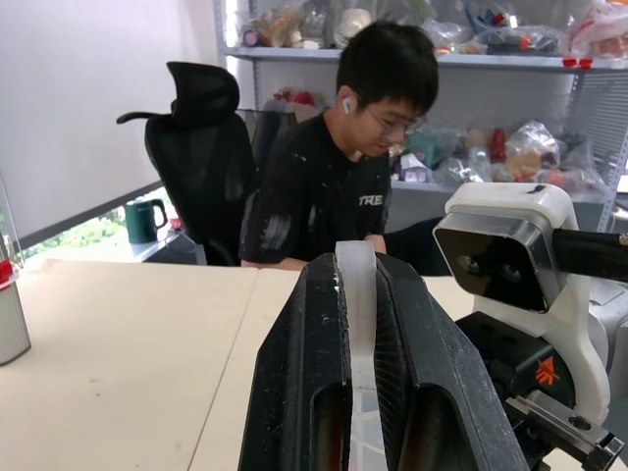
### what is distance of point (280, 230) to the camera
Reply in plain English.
The distance from the camera to point (280, 230) is 0.843 metres.

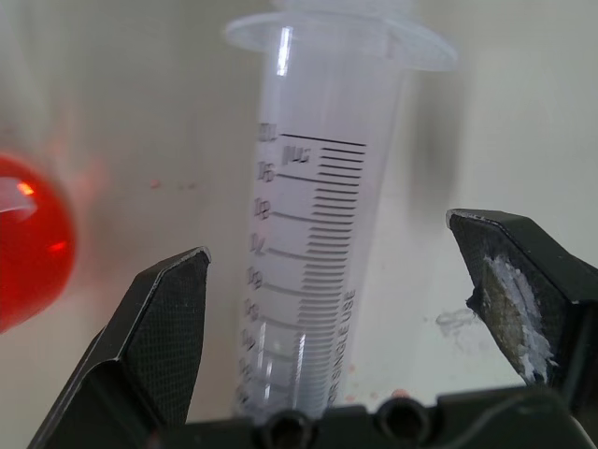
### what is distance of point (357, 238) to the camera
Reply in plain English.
The distance from the camera to point (357, 238) is 0.088 metres.

